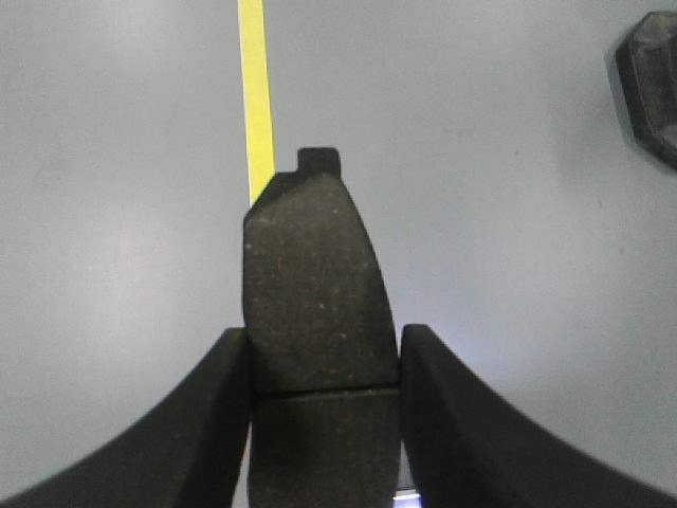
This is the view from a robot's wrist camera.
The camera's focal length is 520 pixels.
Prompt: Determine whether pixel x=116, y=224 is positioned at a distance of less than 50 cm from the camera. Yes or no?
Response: No

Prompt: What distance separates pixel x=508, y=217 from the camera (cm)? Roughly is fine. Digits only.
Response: 112

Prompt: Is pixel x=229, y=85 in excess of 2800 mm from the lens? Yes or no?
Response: No

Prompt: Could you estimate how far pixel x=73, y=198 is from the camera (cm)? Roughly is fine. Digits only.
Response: 104

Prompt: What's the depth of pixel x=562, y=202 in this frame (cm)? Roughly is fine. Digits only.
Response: 114

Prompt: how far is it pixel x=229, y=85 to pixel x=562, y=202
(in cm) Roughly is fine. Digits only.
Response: 76

